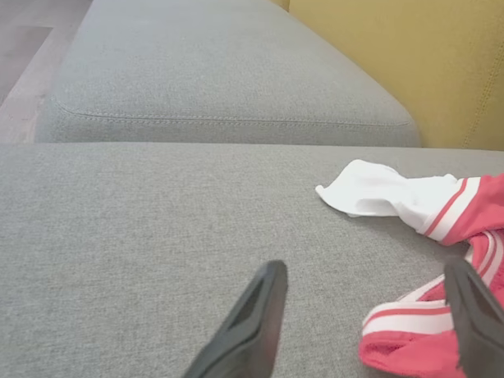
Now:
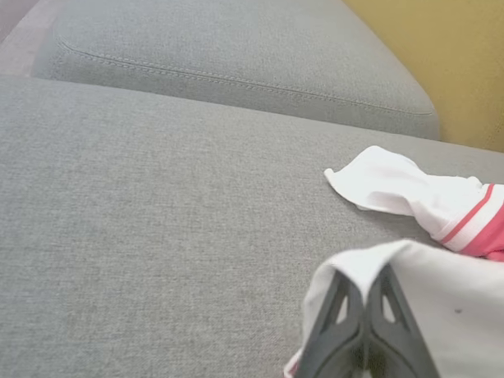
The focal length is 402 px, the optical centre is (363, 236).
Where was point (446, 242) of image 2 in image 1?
[430, 234]
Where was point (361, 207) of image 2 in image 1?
[351, 215]
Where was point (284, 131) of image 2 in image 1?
[275, 159]
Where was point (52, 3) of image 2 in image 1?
[38, 70]
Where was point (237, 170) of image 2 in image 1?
[239, 198]
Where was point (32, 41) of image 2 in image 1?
[24, 109]
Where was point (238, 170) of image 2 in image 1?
[239, 198]
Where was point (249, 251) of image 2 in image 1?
[259, 264]
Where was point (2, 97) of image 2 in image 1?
[24, 164]
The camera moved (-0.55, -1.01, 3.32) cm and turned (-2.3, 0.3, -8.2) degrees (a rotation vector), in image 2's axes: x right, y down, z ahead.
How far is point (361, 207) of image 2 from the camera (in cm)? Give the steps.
In image 1: (351, 215)
Lens distortion: small
Without the rotation = (351, 215) rotated by (2.3, -0.3, 8.2) degrees = (353, 197)
Parallax in y = 197 - 207 = -10 px
Pixels from centre = 197 - 236 = -39 px
Depth = (focal length * move down - pixels from centre * move ahead) / parallax = (402 * (-1.01) - (-39) * 3.32) / (-10) = (-406.02 - (-129.48)) / (-10) = -276.54 / (-10) = 27.7 cm
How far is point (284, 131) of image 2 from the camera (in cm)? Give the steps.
In image 1: (275, 159)
Lens distortion: small
Without the rotation = (275, 159) rotated by (2.3, -0.3, 8.2) degrees = (285, 130)
Parallax in x = 285 - 284 = 1 px, too small to triangulate
Depth: about 34.2 cm
